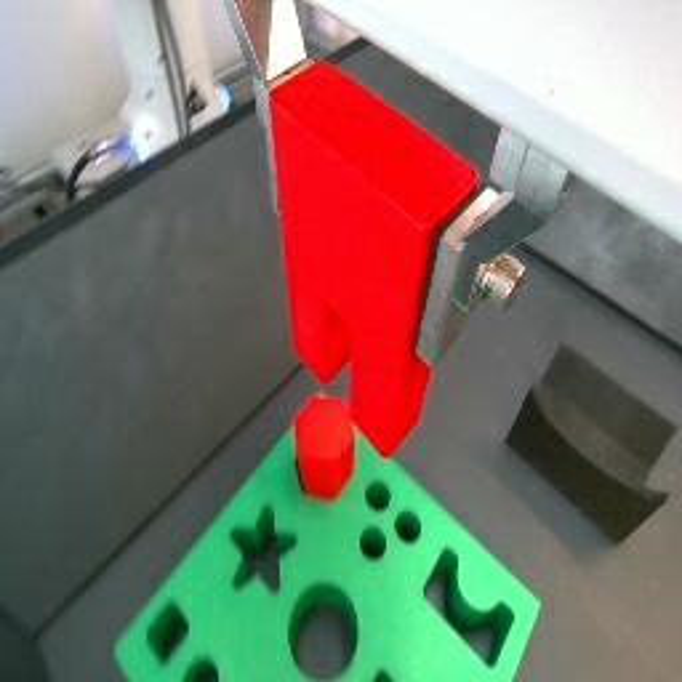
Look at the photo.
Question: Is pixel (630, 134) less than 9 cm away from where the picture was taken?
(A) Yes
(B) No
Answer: (A)

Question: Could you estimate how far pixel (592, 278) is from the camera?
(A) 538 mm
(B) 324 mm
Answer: (A)

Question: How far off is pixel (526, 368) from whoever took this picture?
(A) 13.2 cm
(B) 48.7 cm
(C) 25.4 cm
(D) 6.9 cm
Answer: (B)

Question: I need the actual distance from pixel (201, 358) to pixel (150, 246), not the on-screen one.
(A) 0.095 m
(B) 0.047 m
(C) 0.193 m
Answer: (A)

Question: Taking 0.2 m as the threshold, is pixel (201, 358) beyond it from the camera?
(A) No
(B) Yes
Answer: (B)

